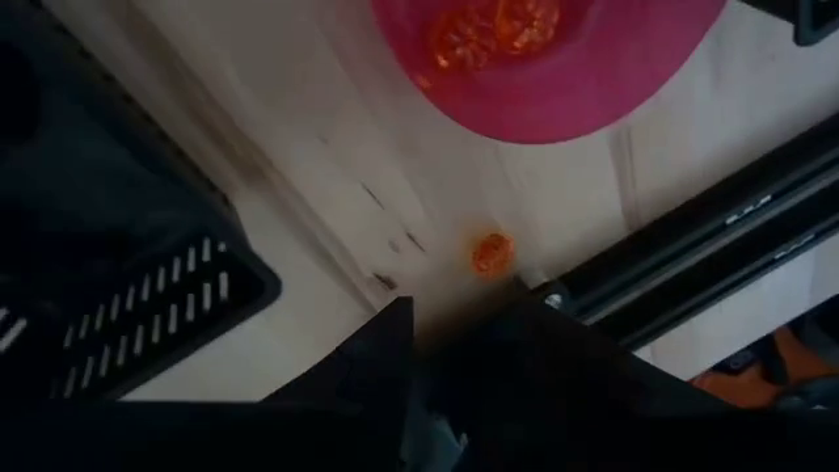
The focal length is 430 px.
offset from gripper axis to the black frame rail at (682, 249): 13 centimeters right / 3 centimeters down
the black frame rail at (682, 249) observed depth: 23 centimeters
